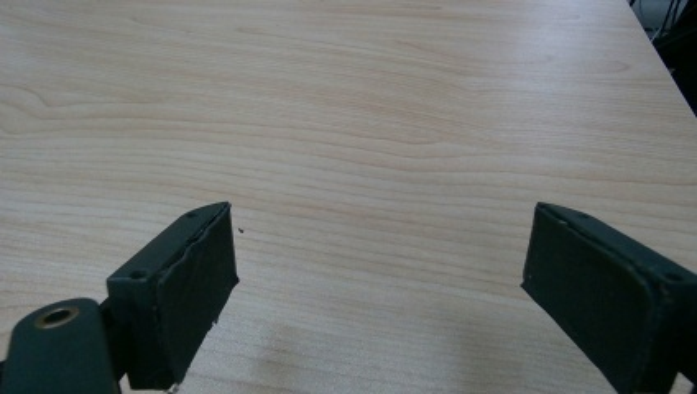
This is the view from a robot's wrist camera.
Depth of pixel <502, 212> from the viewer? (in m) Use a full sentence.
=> Pixel <502, 212> appears at a camera distance of 0.145 m.
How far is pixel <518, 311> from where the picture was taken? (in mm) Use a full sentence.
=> Pixel <518, 311> lies at roughly 119 mm from the camera.
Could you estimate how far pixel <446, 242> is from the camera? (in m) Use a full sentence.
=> From where the picture was taken, pixel <446, 242> is about 0.137 m away.
